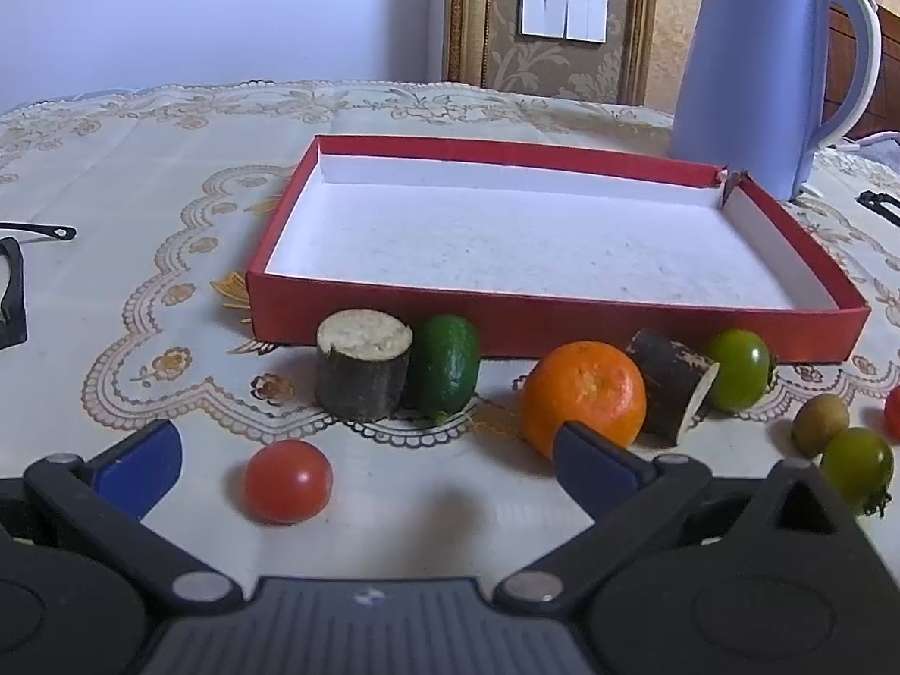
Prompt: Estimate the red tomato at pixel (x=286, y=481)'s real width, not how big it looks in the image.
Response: around 2.8cm

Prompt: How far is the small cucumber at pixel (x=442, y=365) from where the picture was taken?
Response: around 19.8cm

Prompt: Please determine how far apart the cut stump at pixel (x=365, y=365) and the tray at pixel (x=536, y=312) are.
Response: around 7.3cm

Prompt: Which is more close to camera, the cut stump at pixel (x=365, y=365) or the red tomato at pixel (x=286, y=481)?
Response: the red tomato

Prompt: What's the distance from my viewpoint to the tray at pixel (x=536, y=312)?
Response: around 21.3cm

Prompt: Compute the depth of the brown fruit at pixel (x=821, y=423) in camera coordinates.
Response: around 16.8cm

